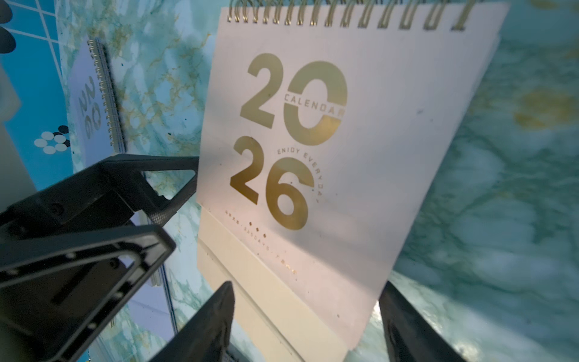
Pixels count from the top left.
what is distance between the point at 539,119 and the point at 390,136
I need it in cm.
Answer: 5.0 cm
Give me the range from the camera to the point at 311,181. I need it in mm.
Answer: 104 mm
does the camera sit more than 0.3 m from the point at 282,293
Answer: No
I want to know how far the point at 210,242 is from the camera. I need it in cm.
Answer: 18.1 cm
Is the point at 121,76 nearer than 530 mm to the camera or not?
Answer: Yes
